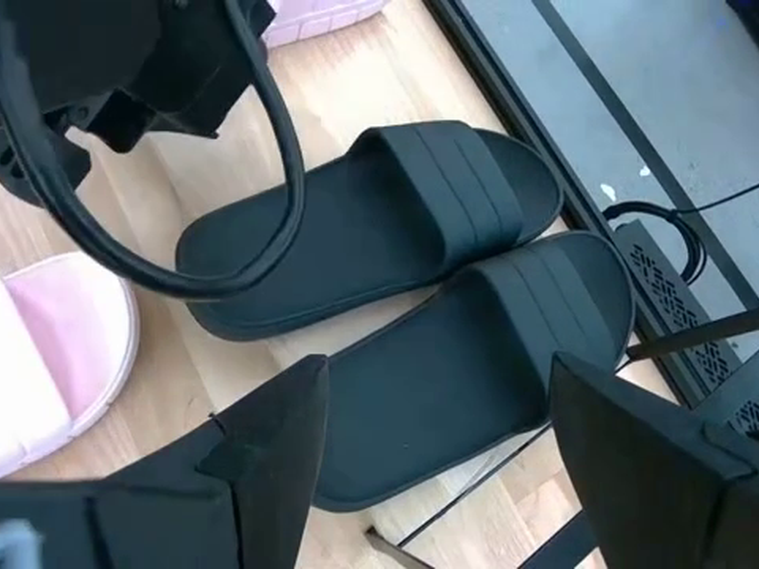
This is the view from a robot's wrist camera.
What's the horizontal offset of the shelved pink slide @ (7, 350) from the tool tip in this view?
Options: 7.9 in left | 7.9 in right
7.9 in left
how far should the hand go to the side and up or down to be in front of the strap @ (441, 155)
Options: 0.8 in left, then 0.9 in up | 0.8 in right, then 0.9 in up | 0.8 in left, then 0.9 in down | 0.8 in right, then 0.9 in down
0.8 in right, then 0.9 in up
To point the jaws dead-on at the black slide @ (438, 384), how much should they move horizontally and vertically in the gripper frame?
Options: 0.7 in right, then 3.6 in up | 0.7 in right, then 3.6 in down
0.7 in right, then 3.6 in down
camera to the strap @ (441, 155) distance pls
Options: 11.6 in | 16.9 in
11.6 in
How far in the gripper's pointing direction does the black slide @ (438, 384) lie beyond the fingertips?
Options: 5.8 in | 2.6 in
5.8 in
Give me the range from the camera to the shelved pink slide @ (7, 350).
Options: 10.0 in | 4.6 in
10.0 in
